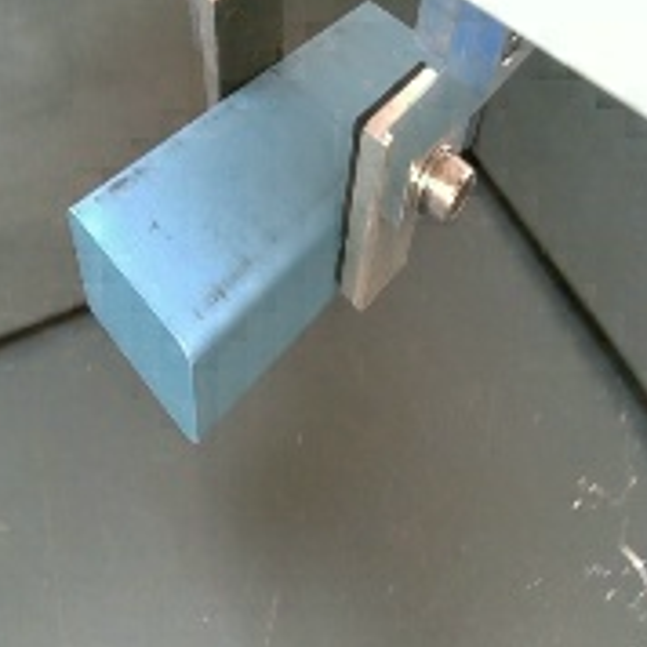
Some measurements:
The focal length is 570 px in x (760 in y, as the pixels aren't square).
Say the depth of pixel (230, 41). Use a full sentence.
The range from the camera to pixel (230, 41) is 5.6 in.
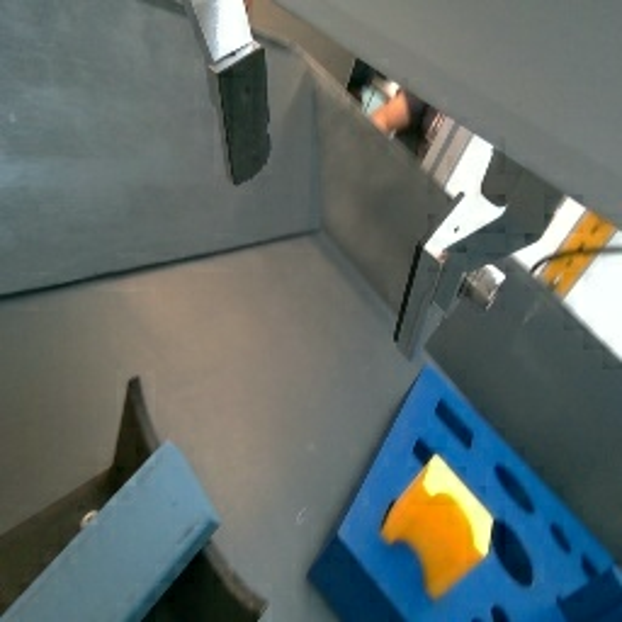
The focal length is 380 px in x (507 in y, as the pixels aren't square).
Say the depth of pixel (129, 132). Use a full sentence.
The range from the camera to pixel (129, 132) is 14.8 in.
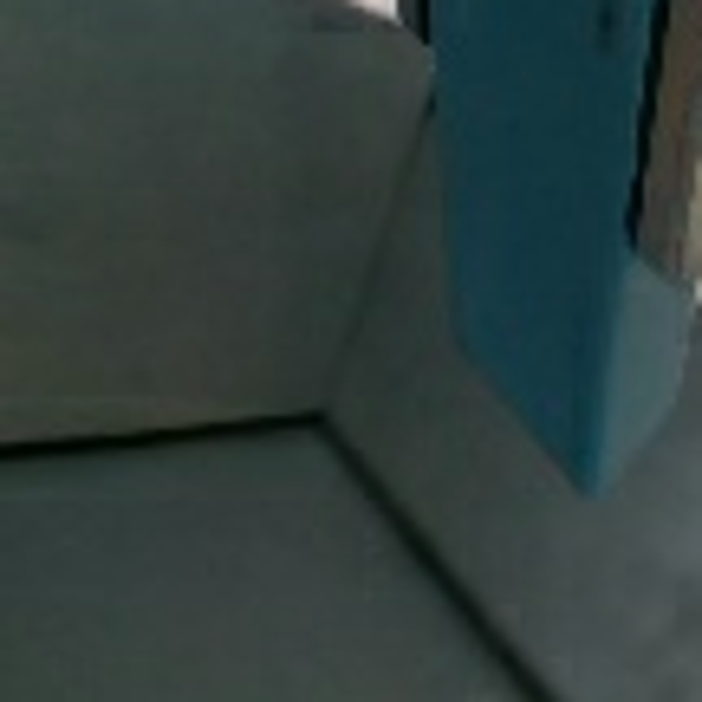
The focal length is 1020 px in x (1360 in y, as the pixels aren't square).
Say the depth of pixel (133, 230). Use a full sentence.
The range from the camera to pixel (133, 230) is 21.2 in.
